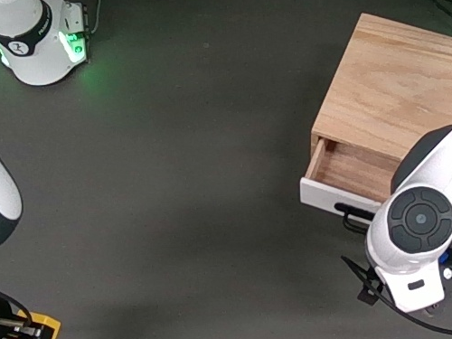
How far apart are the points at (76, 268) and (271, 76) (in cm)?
55.9
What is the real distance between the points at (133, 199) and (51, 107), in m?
0.293
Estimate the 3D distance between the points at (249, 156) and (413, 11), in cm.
50.1
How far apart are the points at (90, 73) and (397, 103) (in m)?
0.684
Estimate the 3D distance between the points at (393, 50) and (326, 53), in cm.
27.4
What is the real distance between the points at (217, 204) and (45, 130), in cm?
40.2
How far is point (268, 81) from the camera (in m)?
1.237
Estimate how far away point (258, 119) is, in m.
1.209
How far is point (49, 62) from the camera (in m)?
1.223
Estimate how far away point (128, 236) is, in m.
1.145
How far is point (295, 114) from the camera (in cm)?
120.6
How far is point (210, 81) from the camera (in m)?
1.247
